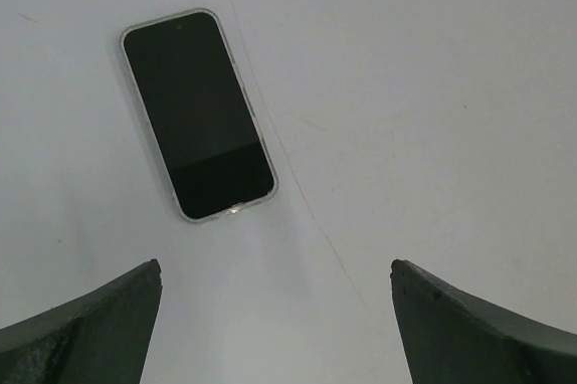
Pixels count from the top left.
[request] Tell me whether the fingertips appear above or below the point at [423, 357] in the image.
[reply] above
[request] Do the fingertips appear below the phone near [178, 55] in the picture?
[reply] yes
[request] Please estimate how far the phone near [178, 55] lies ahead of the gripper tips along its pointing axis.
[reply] 19.4 centimeters
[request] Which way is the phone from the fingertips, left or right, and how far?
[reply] 7.0 centimeters left
